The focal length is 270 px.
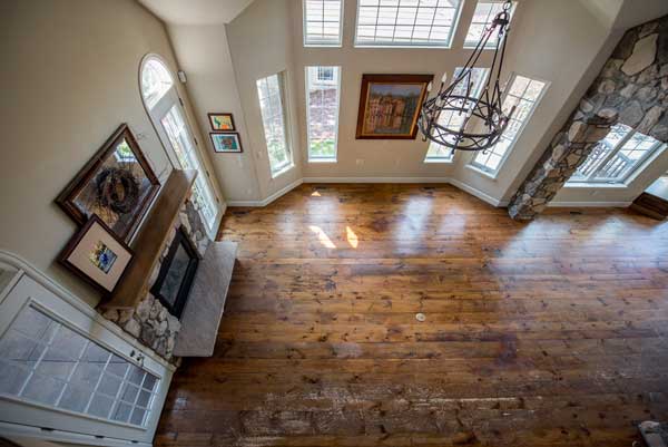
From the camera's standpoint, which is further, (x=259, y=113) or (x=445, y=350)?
(x=259, y=113)

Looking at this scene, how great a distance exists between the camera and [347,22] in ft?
12.9

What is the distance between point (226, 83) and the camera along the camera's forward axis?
3691 millimetres

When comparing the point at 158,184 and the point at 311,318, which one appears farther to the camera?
the point at 311,318

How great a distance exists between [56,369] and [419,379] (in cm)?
345

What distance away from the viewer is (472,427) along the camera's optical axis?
118 inches

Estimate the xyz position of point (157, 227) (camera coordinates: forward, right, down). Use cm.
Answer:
(289, -188, 5)

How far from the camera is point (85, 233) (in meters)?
2.09

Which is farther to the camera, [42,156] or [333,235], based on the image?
[333,235]

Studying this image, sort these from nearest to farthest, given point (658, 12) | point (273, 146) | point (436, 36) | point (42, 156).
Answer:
point (42, 156), point (658, 12), point (436, 36), point (273, 146)

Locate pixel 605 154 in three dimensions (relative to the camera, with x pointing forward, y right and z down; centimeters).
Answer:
(497, 497, -127)

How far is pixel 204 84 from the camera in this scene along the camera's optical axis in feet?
12.2

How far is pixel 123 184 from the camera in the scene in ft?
8.32

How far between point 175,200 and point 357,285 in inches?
109

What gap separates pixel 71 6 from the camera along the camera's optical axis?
81.4 inches

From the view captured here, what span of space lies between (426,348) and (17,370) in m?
3.80

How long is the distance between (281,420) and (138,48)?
4260 mm

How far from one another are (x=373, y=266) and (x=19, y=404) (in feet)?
12.6

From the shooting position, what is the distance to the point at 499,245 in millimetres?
4840

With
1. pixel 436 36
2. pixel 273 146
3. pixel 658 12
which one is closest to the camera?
pixel 658 12

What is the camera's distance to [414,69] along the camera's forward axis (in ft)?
14.6

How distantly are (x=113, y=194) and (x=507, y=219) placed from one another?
20.0 feet

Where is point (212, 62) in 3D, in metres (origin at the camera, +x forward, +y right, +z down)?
(3.52, -1.58, -2.08)
